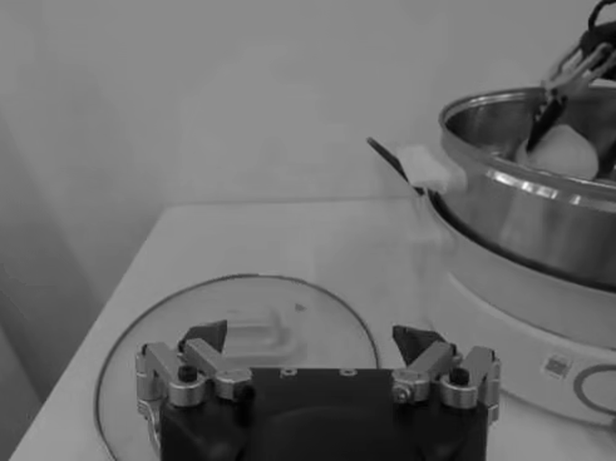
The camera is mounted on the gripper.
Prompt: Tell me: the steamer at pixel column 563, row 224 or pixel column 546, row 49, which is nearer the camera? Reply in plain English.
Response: Looking at the steamer at pixel column 563, row 224 and pixel column 546, row 49, the camera sits closer to the steamer at pixel column 563, row 224.

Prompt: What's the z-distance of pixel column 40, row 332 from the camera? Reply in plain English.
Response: The distance between the lens and pixel column 40, row 332 is 87.4 cm.

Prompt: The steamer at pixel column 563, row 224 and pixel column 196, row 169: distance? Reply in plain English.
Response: Measured in 3D, the distance from the steamer at pixel column 563, row 224 to pixel column 196, row 169 is 55.2 cm.

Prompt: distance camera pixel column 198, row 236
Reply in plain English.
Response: Pixel column 198, row 236 has a depth from the camera of 63.9 cm.

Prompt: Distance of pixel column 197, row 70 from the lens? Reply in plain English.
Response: Pixel column 197, row 70 appears at a camera distance of 61.7 cm.

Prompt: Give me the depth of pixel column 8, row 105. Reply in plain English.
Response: Relative to the camera, pixel column 8, row 105 sits at a depth of 63.1 cm.

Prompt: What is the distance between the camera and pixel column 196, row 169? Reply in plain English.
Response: The range from the camera to pixel column 196, row 169 is 69.5 cm.

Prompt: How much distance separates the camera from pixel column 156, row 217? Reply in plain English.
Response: Pixel column 156, row 217 lies at roughly 73.8 cm from the camera.

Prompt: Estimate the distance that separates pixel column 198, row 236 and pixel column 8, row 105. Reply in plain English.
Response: The segment joining pixel column 198, row 236 and pixel column 8, row 105 has a length of 37.1 cm.

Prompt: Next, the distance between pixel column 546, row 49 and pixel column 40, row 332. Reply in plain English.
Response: Measured in 3D, the distance from pixel column 546, row 49 to pixel column 40, row 332 is 108.6 cm.

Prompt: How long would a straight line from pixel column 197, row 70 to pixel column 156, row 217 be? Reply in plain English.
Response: The actual distance between pixel column 197, row 70 and pixel column 156, row 217 is close to 27.2 cm.

